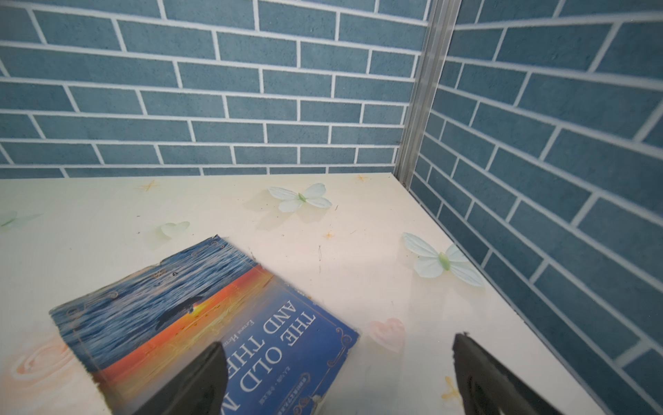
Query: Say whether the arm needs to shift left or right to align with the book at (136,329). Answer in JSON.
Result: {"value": "left"}
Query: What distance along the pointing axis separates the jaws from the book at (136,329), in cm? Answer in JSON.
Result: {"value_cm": 6.6}
